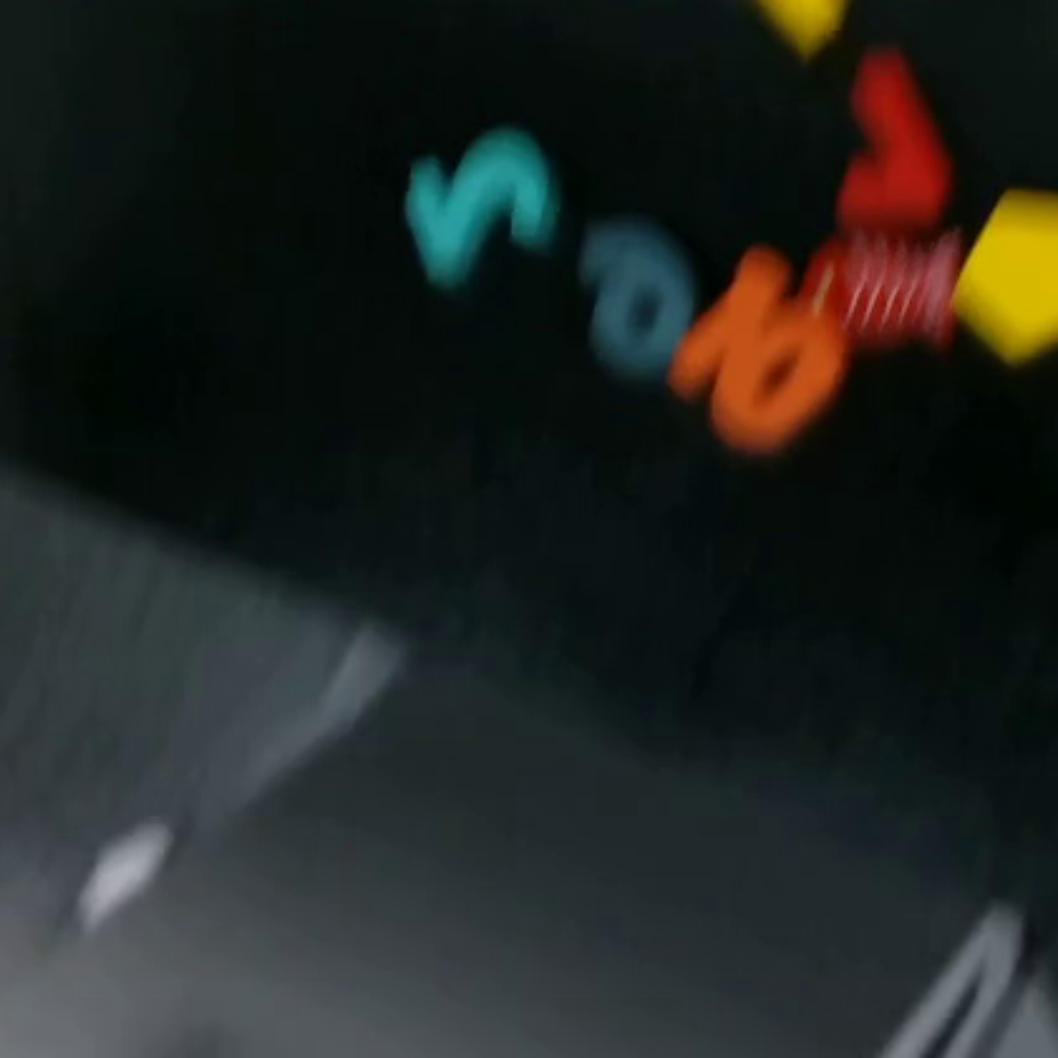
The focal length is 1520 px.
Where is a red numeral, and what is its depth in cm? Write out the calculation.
Location: (900, 144)
Edge pixels: (889, 238), (911, 71)
Size in pixels = sqrt((911 - 889)**2 + (238 - 71)**2) = 168 px
Actual size ~ 4.3 cm
Distance = focal length * actual size / size in pixels = 1520 * 4.3 / 168 = 38.9 cm
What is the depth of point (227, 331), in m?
0.44
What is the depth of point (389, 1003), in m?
0.41
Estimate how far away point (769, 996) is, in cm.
39.3
